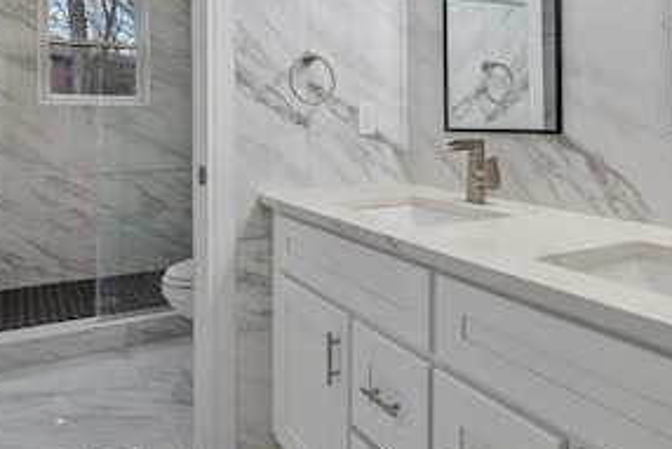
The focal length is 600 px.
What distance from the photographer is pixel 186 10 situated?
351 centimetres

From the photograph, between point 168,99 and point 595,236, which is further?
point 168,99

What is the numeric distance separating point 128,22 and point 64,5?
1.34ft

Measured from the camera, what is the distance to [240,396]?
1999 millimetres

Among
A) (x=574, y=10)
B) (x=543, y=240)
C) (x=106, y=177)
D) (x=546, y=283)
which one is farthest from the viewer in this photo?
(x=106, y=177)

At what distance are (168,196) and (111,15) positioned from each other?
115cm

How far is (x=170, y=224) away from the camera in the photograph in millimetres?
3584

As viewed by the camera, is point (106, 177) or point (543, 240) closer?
point (543, 240)

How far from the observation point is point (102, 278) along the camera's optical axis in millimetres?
3321

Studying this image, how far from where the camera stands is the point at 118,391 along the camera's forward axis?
261cm

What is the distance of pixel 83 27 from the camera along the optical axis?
351 centimetres

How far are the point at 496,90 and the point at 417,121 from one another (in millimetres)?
401

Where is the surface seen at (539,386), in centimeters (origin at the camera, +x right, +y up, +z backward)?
(31, -23, -96)

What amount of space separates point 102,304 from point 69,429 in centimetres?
98

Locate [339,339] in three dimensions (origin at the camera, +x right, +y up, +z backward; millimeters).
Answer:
(9, -264, -1535)

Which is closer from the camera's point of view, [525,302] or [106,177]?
[525,302]

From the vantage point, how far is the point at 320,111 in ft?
6.45

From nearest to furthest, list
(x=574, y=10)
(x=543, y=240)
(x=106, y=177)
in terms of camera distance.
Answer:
(x=543, y=240)
(x=574, y=10)
(x=106, y=177)

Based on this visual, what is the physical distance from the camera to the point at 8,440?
2.23m

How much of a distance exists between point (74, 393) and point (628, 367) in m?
2.31

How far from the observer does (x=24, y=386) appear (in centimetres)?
264

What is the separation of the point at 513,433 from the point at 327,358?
0.66 metres

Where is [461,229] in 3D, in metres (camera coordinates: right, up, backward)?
(0.28, 0.00, -1.34)
